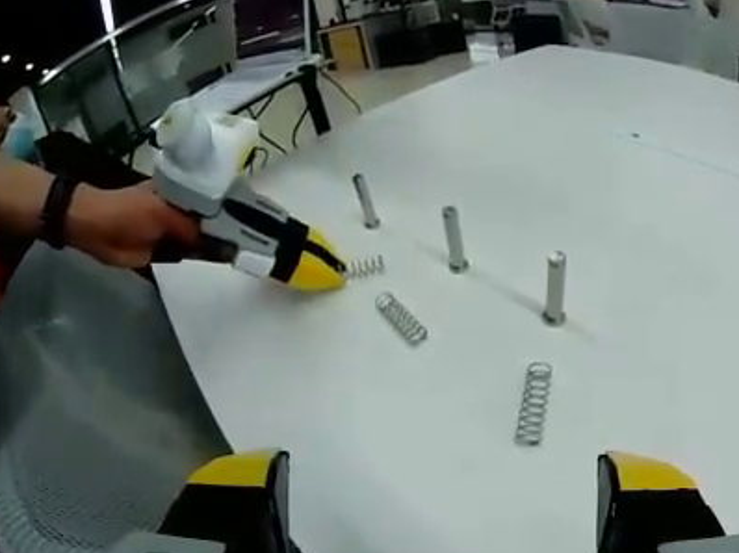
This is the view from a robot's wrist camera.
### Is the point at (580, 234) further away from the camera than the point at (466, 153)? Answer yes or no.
no

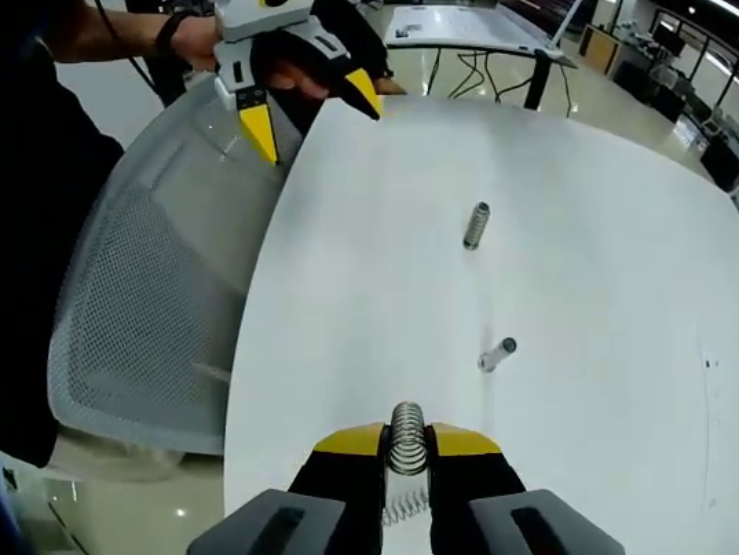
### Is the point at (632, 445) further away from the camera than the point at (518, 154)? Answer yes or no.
no

